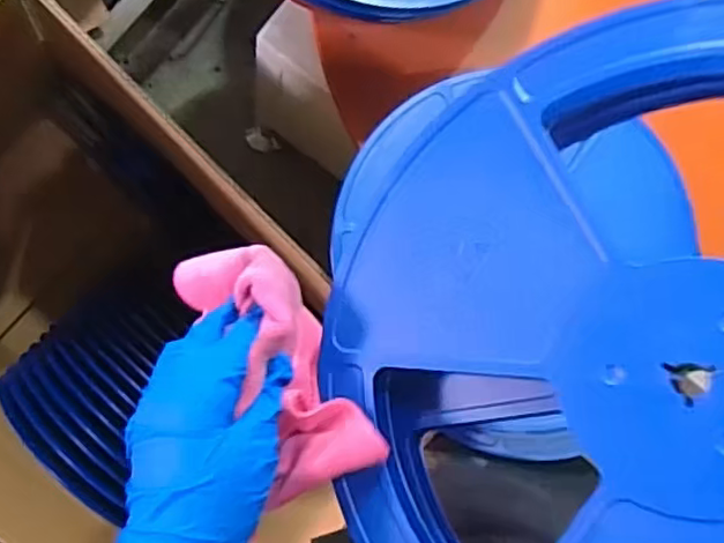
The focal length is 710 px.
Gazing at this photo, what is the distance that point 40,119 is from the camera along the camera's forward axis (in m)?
0.997

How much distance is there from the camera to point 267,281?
349 mm

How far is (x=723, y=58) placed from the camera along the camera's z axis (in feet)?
1.068

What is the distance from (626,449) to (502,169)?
136mm

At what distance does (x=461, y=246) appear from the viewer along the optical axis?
0.351 meters

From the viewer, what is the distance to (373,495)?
1.127 ft

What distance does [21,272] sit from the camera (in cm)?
104.1

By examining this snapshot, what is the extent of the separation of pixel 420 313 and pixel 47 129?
86.4cm

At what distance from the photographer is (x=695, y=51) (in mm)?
329

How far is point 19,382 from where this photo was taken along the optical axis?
828 millimetres

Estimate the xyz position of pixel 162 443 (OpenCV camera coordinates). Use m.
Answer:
(-0.092, 0.078, 0.310)

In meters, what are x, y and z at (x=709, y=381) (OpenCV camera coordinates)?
(0.134, 0.044, 0.299)

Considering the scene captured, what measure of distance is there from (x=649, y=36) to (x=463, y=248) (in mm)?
121

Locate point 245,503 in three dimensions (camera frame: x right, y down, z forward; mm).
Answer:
(-53, 103, 306)

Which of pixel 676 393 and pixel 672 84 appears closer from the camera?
pixel 676 393

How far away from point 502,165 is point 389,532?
0.597ft

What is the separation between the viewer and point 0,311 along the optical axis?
3.338 feet

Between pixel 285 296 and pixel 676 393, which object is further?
pixel 285 296

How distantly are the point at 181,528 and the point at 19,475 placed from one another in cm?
76.3

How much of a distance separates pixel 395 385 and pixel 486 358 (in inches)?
2.01
